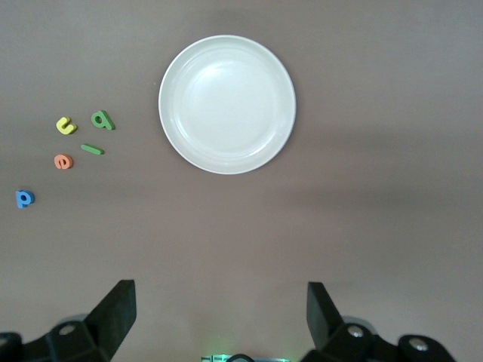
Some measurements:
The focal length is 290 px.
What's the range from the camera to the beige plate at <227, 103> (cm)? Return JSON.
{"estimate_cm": 44.5}
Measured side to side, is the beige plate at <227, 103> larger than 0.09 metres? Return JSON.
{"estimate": true}
